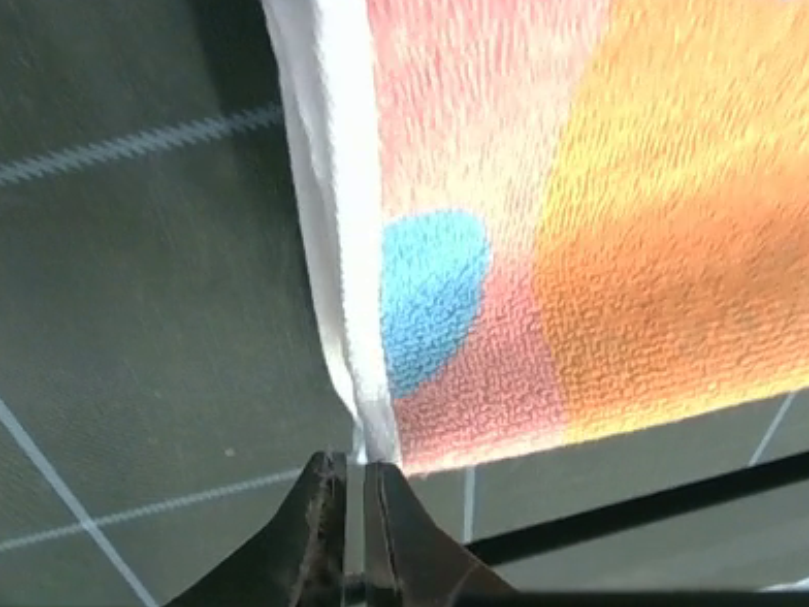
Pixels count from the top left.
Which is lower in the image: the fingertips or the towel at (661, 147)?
The fingertips.

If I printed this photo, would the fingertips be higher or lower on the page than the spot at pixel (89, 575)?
Higher.

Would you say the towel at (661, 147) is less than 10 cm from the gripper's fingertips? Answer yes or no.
Yes.

